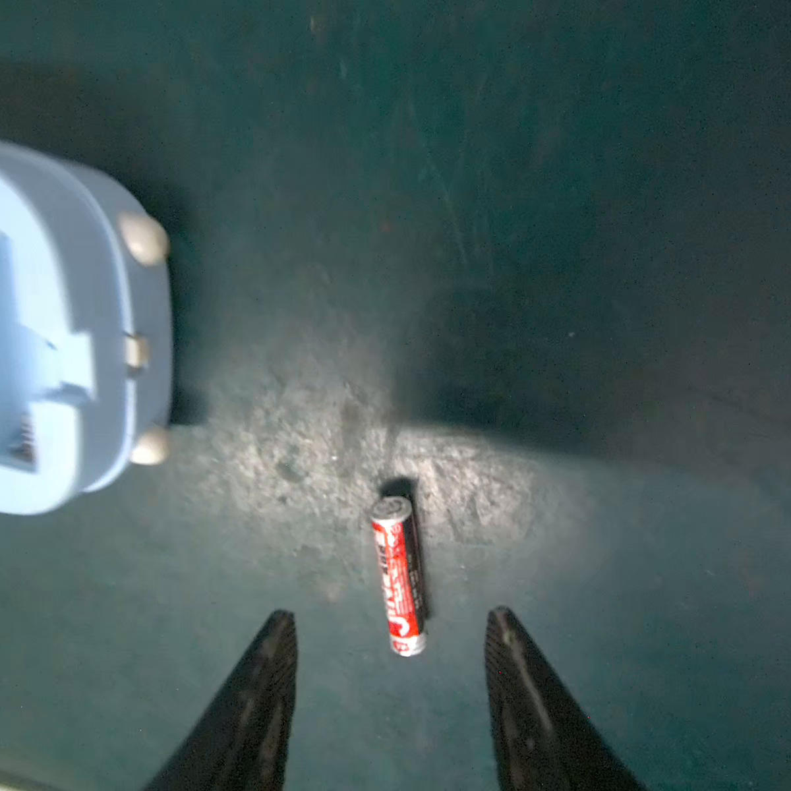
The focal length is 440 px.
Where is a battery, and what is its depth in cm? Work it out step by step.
Pixel: (397, 576)
Edge pixels: (389, 497), (414, 655)
Size in pixels = sqrt((414 - 389)**2 + (655 - 497)**2) = 160 px
Physical size ~ 5.1 cm
Distance from the camera = focal length * physical size / size in pixels = 440 * 5.1 / 160 = 14.0 cm
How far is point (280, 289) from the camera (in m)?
0.136
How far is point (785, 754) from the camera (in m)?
0.148
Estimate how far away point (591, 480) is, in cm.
13.7
